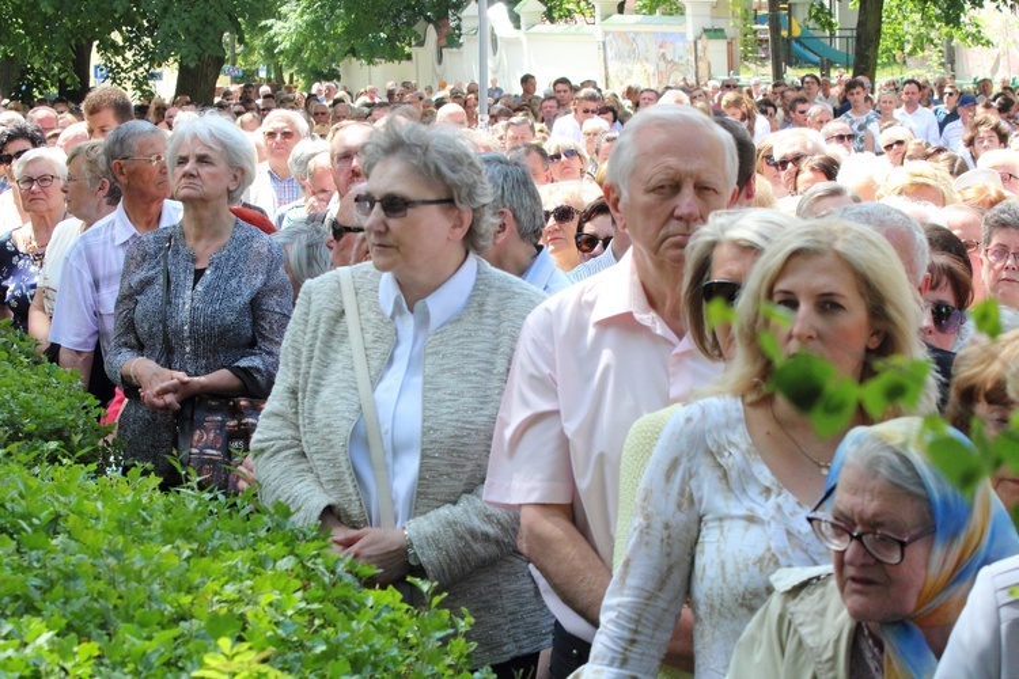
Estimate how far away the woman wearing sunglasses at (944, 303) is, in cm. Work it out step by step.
Opposite edges: (952, 256), (939, 349)
True size ~ 31.0 cm
Size in the image = sqrt((952 - 939)**2 + (349 - 256)**2) = 94 px
Focal length ~ 2550 px
Distance from the camera = focal length * true size / size in the image = 2550 * 31.0 / 94 = 841.0 cm
